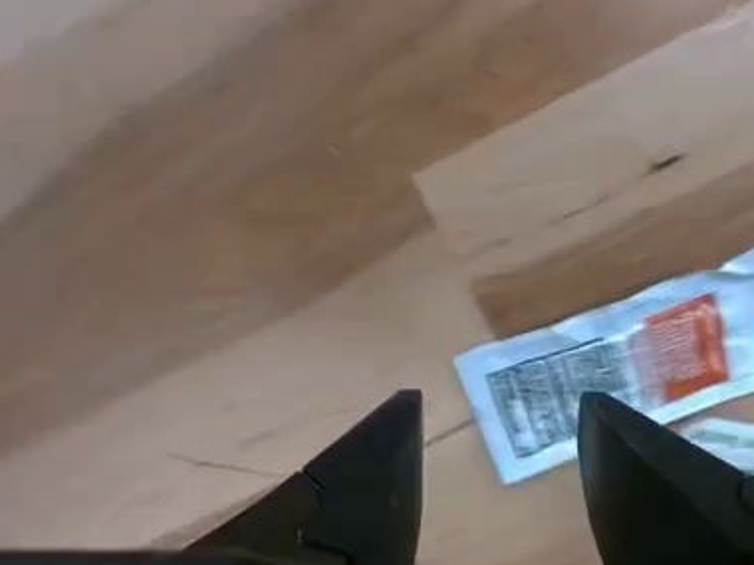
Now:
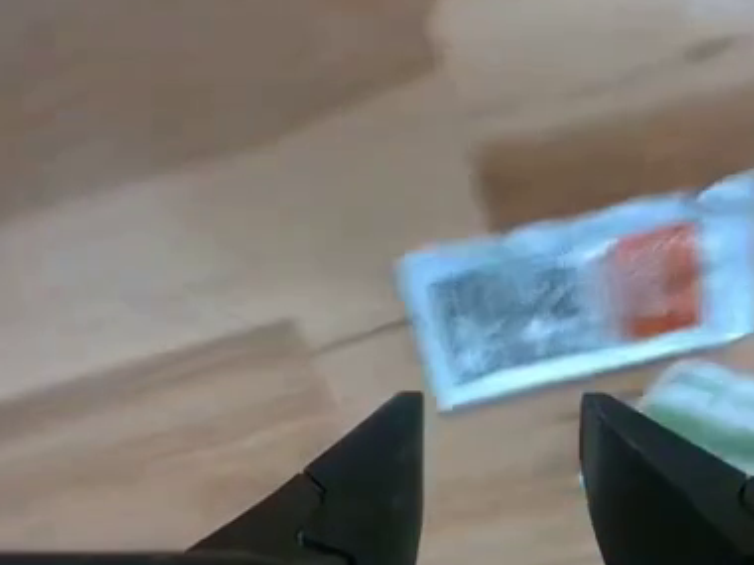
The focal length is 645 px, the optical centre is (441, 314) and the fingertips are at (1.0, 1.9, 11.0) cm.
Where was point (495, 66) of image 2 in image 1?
[478, 215]
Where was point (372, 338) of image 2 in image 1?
[448, 437]
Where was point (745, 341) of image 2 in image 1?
out of view
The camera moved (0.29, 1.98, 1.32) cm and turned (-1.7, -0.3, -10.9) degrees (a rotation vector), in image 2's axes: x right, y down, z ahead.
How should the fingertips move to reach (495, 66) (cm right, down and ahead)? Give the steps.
Match in image 1: (478, 215)
Lens distortion: small
Without the rotation = (478, 215) rotated by (1.7, 0.3, 10.9) degrees = (502, 205)
Disparity in y = 205 - 66 = 139 px
Pixels from centre = 205 - 314 = -109 px
Depth = (focal length * move down - pixels from centre * move ahead) / disparity = (645 * 1.98 - (-109) * 1.32) / 139 = (1277.1 - (-143.88)) / 139 = 1420.98 / 139 = 10.2 cm
Right of the camera = (x - centre x) * depth / focal length = (495 - 441) * 10.2 / 645 = 0.9 cm
Down from the camera = (y - centre y) * depth / focal length = (66 - 314) * 10.2 / 645 = -3.9 cm
From the fingertips = (right, down, depth) - fingertips = (0.9, -3.9, 10.2) - (1.0, 1.9, 11.0) = (-0.1, -5.8, -0.8) cm
Between the fingers? no
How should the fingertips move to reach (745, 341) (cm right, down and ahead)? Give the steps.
Match in image 1: out of view, so can't triangulate
Depth by eye ≈ 12.6 cm
Right of the camera = (x - centre x) * depth / focal length = (745 - 441) * 12.6 / 645 = 5.9 cm
Down from the camera = (y - centre y) * depth / focal length = (341 - 314) * 12.6 / 645 = 0.5 cm
From the fingertips = (right, down, depth) - fingertips = (5.9, 0.5, 12.6) - (1.0, 1.9, 11.0) = (4.9, -1.4, 1.6) cm
Between the fingers? no
